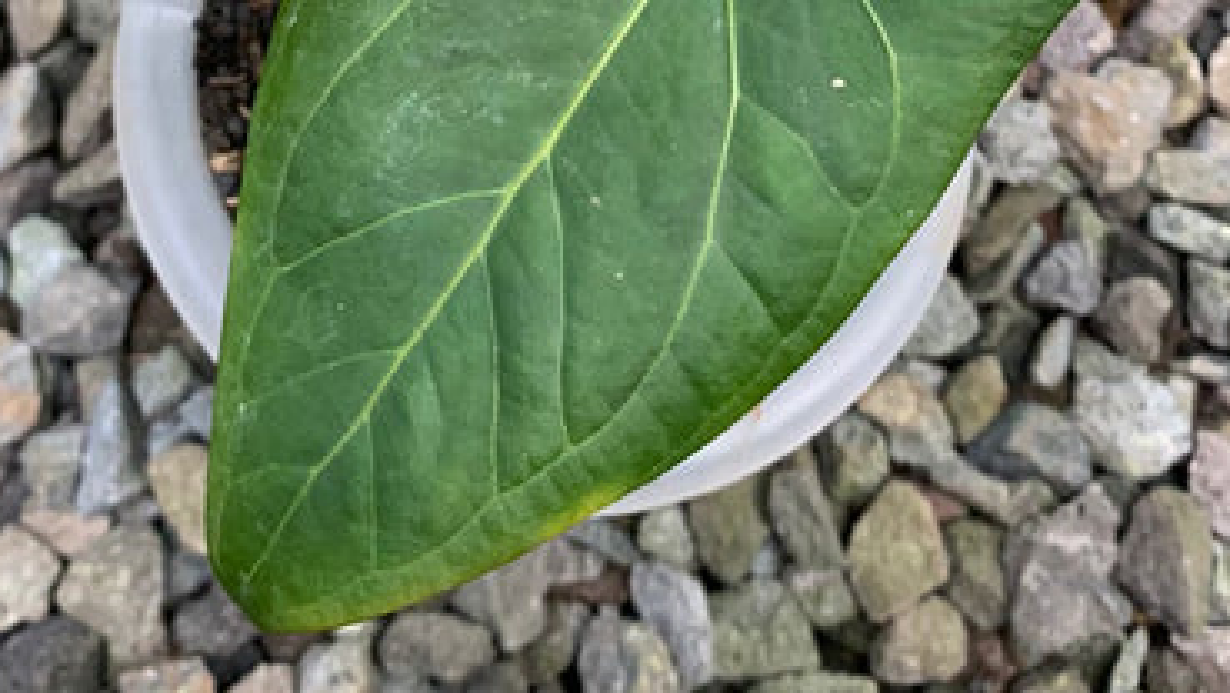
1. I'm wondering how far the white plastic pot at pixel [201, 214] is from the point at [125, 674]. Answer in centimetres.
Somewhere around 9.4 centimetres.
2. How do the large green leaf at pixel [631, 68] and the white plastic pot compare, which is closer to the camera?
It's the large green leaf.
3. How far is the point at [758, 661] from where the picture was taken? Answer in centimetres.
Its depth is about 55.4 centimetres.
